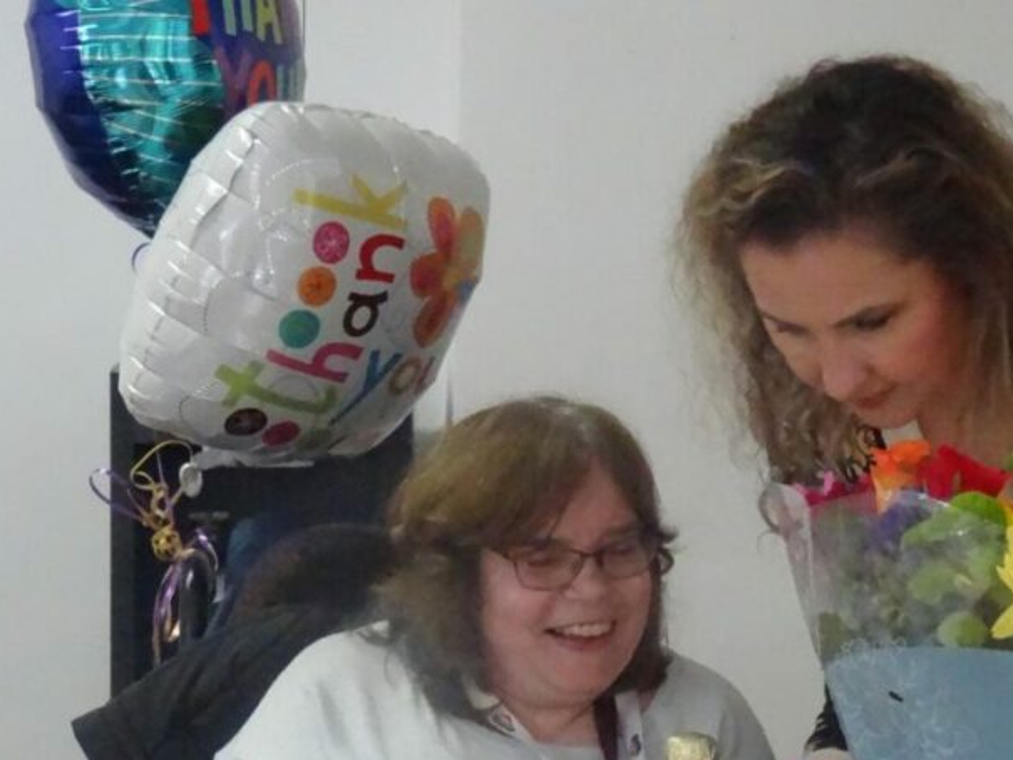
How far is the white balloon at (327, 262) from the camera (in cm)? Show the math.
Edge pixels: (133, 280), (480, 280)
Physical span ≈ 26.7 cm
Span in the image = 480 − 133 = 347 px
Focal length ≈ 4150 px
Depth = focal length × physical span ÷ span in the image = 4150 × 26.7 ÷ 347 = 319.3 cm
